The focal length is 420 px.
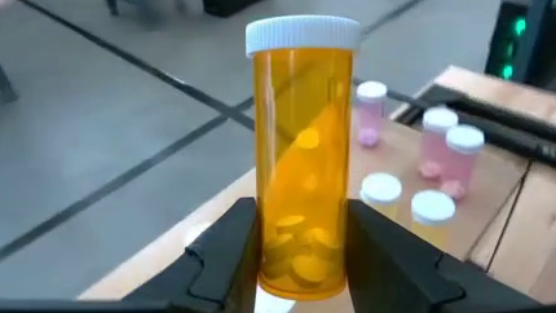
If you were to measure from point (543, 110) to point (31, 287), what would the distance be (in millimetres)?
1655

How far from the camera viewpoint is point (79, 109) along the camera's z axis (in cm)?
238.1

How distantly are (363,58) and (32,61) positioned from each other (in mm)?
2304

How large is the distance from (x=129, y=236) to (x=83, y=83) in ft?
4.577

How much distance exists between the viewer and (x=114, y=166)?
1.970 meters

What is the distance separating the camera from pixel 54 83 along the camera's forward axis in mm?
2638

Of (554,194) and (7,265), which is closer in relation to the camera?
(554,194)

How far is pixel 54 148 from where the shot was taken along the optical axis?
83.64 inches

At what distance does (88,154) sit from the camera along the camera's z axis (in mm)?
2051

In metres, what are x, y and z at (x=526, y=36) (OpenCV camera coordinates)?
(0.863, -0.416, 1.450)

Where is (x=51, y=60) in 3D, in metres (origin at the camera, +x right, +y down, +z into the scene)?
(-1.613, -0.685, 2.907)

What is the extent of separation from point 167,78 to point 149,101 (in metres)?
0.247

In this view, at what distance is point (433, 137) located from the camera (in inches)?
13.54

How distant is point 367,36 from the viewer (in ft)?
8.862

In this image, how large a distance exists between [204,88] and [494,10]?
2003 millimetres

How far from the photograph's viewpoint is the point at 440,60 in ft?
7.843

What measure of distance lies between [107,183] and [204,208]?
1.671 meters

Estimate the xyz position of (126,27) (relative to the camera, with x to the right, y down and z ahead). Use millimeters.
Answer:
(-1182, -1002, 3199)

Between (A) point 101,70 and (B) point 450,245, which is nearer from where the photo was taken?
(B) point 450,245

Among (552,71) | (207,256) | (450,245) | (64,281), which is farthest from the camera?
(552,71)

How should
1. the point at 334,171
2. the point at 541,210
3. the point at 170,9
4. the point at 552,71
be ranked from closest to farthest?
the point at 334,171 < the point at 541,210 < the point at 552,71 < the point at 170,9

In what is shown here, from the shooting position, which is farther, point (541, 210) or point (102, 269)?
point (102, 269)

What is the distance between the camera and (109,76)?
262.8 centimetres
